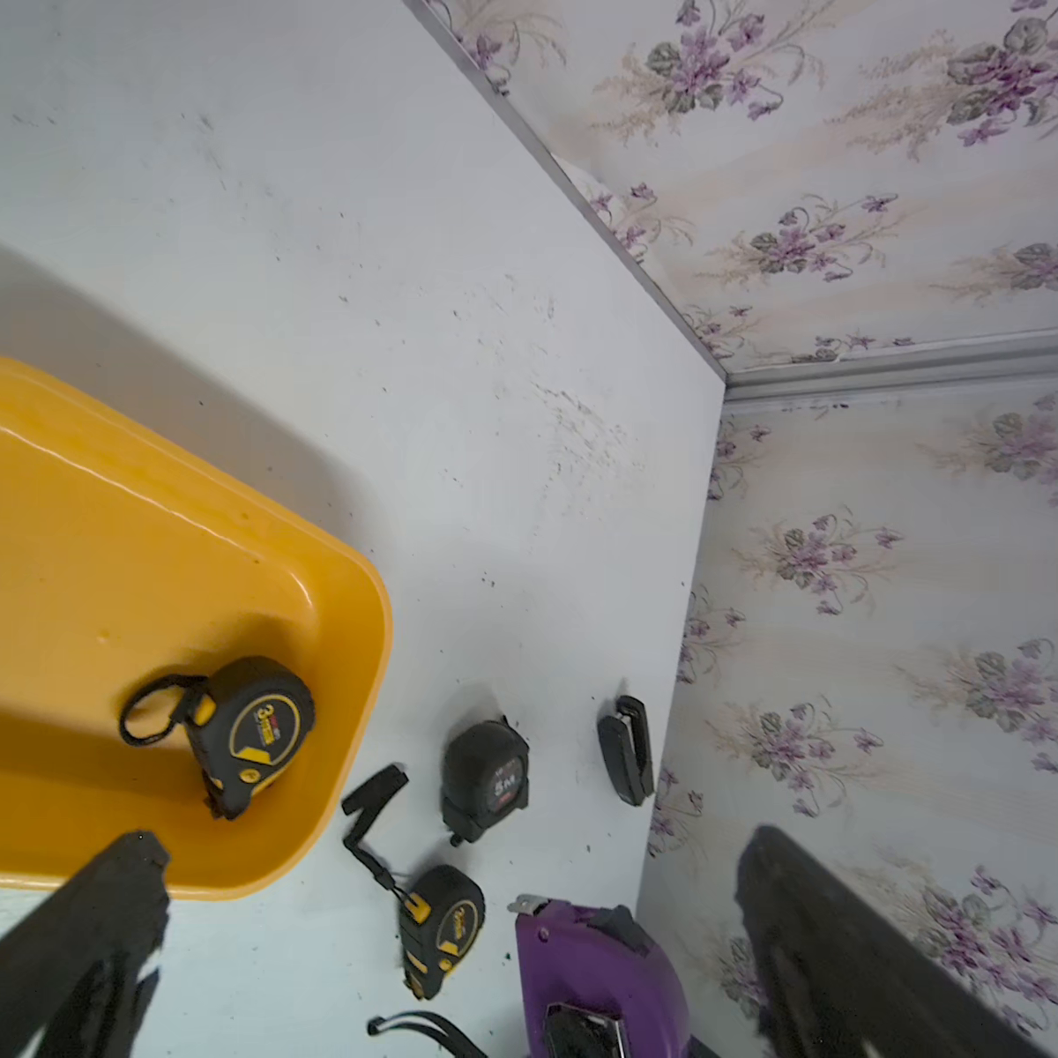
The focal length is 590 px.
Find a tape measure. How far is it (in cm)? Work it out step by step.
Location: (242, 711)
Edge pixels: (170, 674), (283, 769)
Size in pixels = √((283 − 170)² + (769 − 674)²) = 148 px
Real size ≈ 7.6 cm
Distance from the camera = focal length × real size / size in pixels = 590 × 7.6 / 148 = 30.3 cm
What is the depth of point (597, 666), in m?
0.594
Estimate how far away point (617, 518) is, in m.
0.607
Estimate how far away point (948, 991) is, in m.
0.063
